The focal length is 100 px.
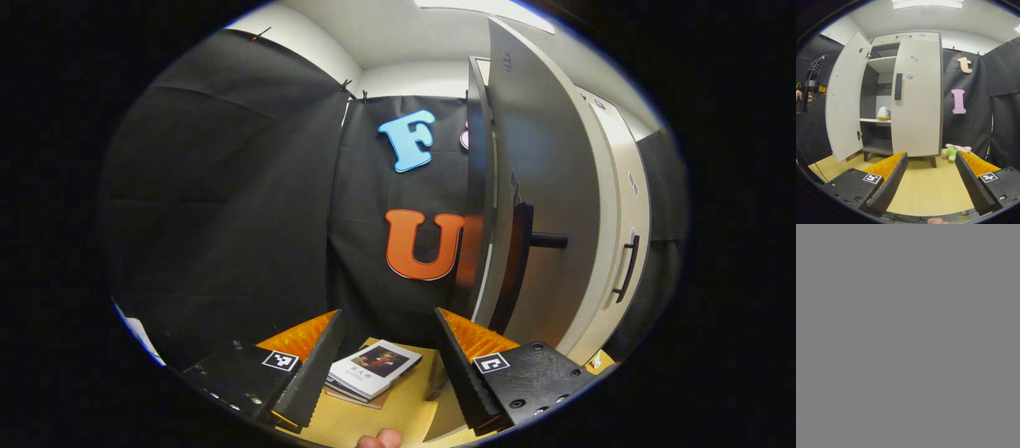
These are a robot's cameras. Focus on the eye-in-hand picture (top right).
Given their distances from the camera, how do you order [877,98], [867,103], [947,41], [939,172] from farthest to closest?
[947,41], [877,98], [867,103], [939,172]

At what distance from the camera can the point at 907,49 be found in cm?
51.0

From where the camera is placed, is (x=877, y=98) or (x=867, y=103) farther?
(x=877, y=98)

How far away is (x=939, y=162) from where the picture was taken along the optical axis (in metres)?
0.58

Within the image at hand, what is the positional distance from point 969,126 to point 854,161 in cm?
117.8

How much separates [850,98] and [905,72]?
13.61 inches

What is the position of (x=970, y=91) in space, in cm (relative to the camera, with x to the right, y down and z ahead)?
(71.3, -27.4, 96.0)

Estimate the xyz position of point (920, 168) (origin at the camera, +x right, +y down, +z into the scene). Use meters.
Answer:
(0.059, 0.391, 0.517)

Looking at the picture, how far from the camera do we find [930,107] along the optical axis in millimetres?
509

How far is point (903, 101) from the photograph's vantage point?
1.664 ft

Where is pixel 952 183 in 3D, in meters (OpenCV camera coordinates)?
(0.197, 0.403, 0.335)

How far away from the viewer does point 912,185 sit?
35.5 centimetres

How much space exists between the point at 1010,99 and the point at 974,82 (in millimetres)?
507

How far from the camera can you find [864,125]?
0.64m

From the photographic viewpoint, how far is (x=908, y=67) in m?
0.51

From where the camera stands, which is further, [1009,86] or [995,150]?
[995,150]

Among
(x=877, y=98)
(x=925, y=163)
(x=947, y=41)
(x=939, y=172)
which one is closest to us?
(x=939, y=172)

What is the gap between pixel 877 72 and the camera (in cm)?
83.5

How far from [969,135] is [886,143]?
0.92 m

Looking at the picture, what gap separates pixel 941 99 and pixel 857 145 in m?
0.58

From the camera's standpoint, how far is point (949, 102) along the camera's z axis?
992 mm

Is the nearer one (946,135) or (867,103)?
(867,103)

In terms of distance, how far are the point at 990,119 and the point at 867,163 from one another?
1353 mm
